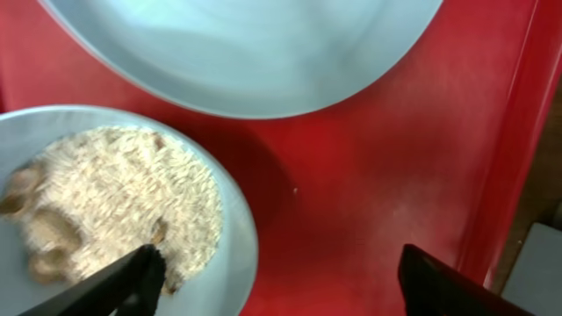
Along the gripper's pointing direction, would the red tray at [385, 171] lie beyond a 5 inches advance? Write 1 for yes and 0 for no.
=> 0
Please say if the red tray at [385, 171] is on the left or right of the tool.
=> right
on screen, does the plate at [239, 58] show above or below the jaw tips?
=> above
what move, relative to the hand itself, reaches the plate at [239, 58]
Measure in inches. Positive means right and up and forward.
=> [-0.8, +2.2, +2.9]
